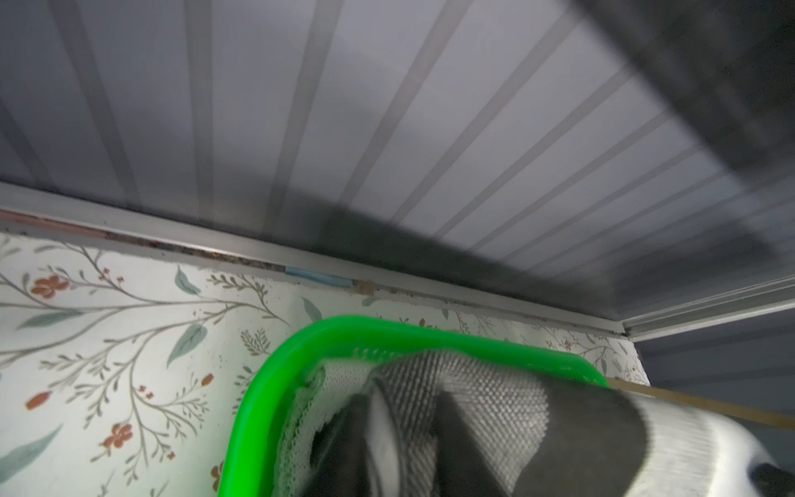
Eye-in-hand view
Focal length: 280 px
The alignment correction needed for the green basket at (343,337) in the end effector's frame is 3.7 centimetres left and 5.2 centimetres down.
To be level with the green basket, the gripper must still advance 8.5 centimetres.
